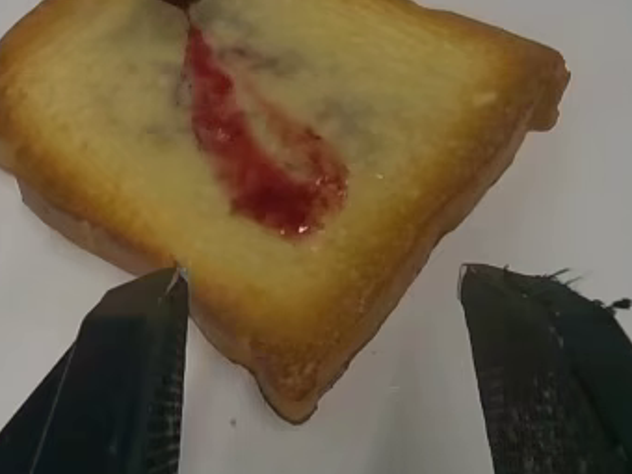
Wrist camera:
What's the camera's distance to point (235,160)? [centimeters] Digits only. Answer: 16.7
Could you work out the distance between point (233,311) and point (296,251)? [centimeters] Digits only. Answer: 1.8
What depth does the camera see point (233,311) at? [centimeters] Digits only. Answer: 14.5
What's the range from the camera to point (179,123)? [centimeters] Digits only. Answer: 17.5
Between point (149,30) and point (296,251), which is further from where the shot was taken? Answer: point (149,30)
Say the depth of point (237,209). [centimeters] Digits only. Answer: 15.9
